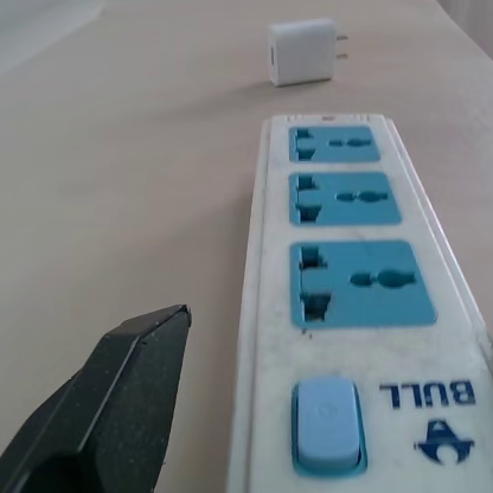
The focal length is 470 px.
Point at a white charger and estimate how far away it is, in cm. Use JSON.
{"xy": [301, 51], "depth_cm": 30.3}
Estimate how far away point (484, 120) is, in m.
0.265
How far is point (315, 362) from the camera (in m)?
0.093
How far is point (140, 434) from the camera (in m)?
0.076
